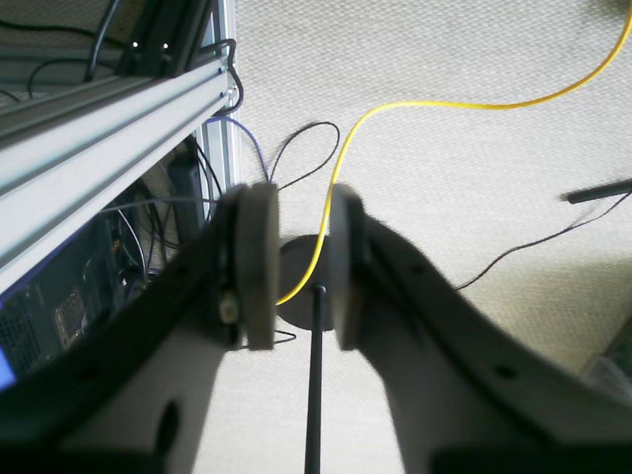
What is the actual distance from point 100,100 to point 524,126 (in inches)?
24.14

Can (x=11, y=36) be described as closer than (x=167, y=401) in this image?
No

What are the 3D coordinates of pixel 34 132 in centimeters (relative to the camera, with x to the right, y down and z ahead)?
(-14.7, -5.5, 19.9)

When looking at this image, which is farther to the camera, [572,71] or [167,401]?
[572,71]

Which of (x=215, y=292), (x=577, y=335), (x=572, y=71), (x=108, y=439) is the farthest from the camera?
(x=577, y=335)

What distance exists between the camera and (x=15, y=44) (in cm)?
60.9

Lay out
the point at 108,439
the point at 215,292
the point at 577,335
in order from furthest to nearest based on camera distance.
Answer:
the point at 577,335, the point at 215,292, the point at 108,439

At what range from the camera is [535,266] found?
2.521ft

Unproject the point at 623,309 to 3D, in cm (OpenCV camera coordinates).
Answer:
(61.9, 14.6, 81.2)

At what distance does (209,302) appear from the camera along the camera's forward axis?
0.085 m

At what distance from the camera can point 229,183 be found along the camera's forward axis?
0.650 m

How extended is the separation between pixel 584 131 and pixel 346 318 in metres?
0.709

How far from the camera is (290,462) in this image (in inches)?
45.04

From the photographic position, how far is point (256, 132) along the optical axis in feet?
2.138

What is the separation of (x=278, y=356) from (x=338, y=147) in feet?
1.692

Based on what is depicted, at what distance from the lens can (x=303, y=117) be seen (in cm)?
63.8

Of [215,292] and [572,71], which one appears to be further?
[572,71]

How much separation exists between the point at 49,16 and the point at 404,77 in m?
0.563

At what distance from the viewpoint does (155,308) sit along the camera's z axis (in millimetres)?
72

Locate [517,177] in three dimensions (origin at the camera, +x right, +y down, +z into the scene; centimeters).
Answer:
(34.2, -10.1, 68.0)

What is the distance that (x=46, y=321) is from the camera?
0.504 metres

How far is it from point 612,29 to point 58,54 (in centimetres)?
82.0

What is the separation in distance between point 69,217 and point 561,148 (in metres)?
0.705
